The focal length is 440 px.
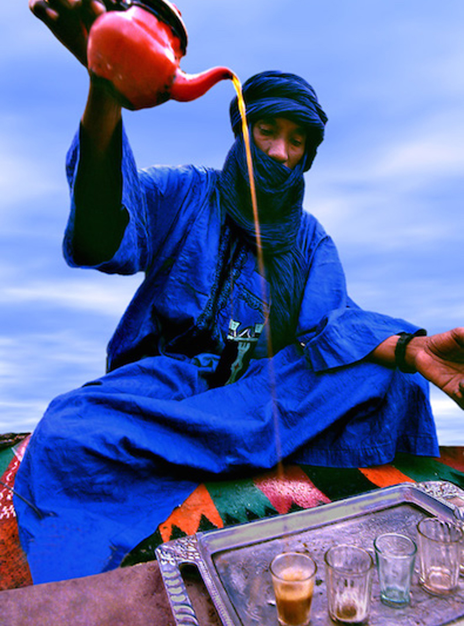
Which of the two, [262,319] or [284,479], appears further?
[262,319]

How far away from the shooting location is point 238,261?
1.81 metres

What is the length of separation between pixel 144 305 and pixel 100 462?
2.37ft

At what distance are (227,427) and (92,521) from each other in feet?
1.44

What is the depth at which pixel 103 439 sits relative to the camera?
120cm

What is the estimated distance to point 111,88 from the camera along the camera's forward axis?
3.09 ft

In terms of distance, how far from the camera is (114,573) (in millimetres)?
915

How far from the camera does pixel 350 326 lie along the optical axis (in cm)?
164

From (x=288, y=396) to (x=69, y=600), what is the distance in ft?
2.97

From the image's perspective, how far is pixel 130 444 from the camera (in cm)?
122

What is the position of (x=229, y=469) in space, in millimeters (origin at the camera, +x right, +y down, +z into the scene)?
(-6, 482, 1352)

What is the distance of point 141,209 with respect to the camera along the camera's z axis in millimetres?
1456

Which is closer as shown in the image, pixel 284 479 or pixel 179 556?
pixel 179 556

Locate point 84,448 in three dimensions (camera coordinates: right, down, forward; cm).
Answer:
(-40, 37, 118)

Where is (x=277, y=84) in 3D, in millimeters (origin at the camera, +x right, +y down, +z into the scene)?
(192, -966, 1848)

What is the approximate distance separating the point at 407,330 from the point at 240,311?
24.6 inches

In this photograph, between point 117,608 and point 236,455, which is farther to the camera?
point 236,455

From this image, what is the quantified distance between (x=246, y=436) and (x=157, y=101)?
3.13ft

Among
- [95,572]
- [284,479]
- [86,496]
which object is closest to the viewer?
[95,572]

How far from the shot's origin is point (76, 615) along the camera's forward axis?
0.81 m

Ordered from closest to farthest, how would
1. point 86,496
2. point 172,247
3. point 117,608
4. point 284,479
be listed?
point 117,608 → point 86,496 → point 284,479 → point 172,247

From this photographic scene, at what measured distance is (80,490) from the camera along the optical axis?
1.19 metres

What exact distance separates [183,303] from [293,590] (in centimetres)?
110
